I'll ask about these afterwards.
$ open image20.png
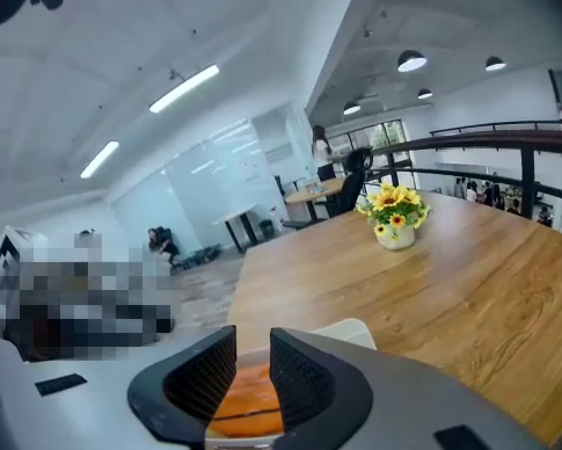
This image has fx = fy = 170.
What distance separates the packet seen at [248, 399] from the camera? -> Its depth is about 0.14 metres.
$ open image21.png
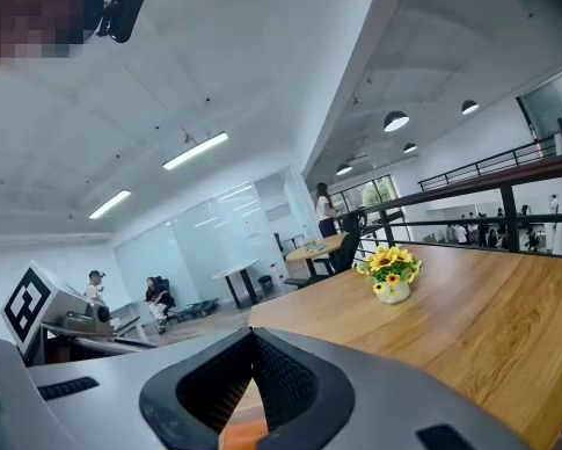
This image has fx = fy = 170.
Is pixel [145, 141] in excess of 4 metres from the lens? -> nope
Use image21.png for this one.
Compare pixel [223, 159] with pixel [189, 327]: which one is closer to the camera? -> Pretty sure it's pixel [189, 327].
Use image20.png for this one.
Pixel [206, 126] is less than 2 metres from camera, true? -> nope
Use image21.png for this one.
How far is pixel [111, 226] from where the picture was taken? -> 3.31 metres or so.
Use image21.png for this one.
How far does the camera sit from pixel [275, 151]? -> I'd say 3.56 metres.
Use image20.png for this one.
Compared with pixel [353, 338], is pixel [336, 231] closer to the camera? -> nope
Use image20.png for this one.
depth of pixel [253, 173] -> Roughly 3.34 metres from the viewpoint.
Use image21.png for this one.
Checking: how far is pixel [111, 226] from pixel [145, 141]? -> Estimated: 2.62 metres.
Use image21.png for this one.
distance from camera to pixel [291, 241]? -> It's 4.12 metres away.
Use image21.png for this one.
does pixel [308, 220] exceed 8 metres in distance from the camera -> nope
